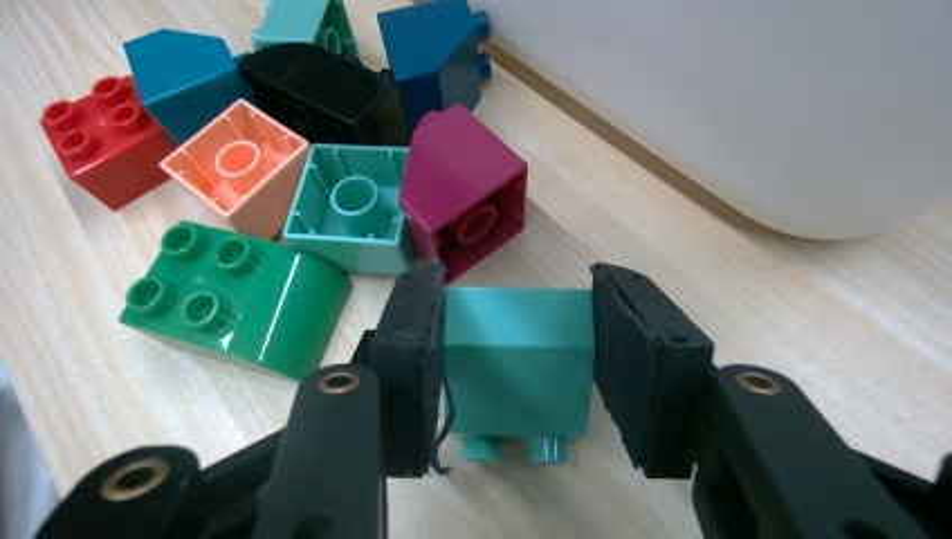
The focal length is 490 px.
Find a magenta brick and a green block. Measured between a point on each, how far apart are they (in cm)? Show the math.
Magenta brick: pixel (463, 178), depth ~ 12.1 cm
Green block: pixel (236, 297), depth ~ 12.4 cm
Gap in the image plane ~ 6.5 cm
Depth gap = 12.4 - 12.1 = 0.3 cm
Distance = sqrt(gap in the image plane**2 + depth gap**2) = sqrt(6.5**2 + 0.3**2) = 6.5 cm
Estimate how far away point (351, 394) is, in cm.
6.6
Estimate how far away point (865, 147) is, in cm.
10.3
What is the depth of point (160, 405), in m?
0.13
